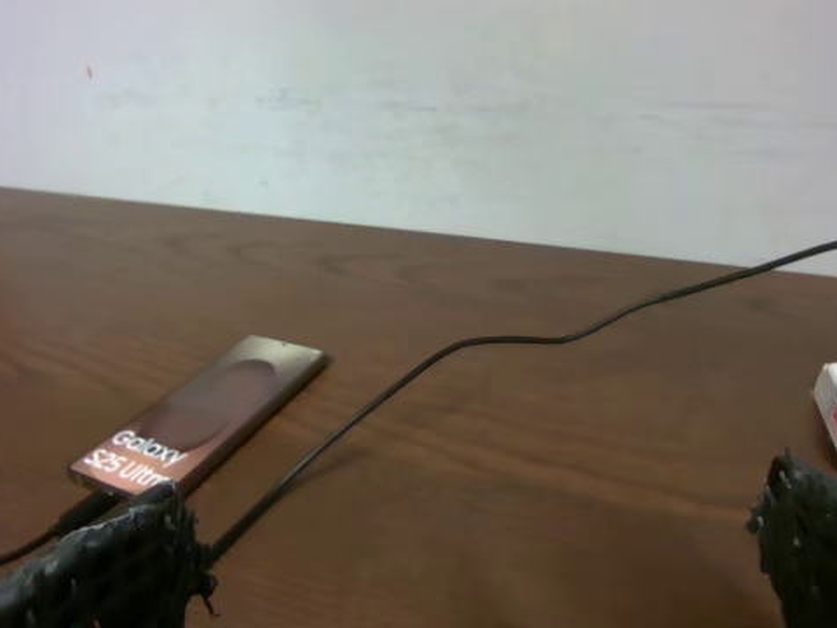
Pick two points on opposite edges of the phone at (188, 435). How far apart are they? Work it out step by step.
Physical size ≈ 15.7 cm
Edge pixels: (109, 493), (308, 347)
Size in the image = √((308 − 109)² + (493 − 347)²) = 247 px
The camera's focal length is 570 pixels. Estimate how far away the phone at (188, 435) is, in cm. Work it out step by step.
Depth = focal length × physical size / size in the image = 570 × 15.7 / 247 = 36.2 cm
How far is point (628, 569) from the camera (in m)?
0.28
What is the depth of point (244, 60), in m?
0.61
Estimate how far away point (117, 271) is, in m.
0.57
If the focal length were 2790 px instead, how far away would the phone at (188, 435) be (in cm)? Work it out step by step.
Depth = focal length × physical size / size in the image = 2790 × 15.7 / 247 = 177.3 cm
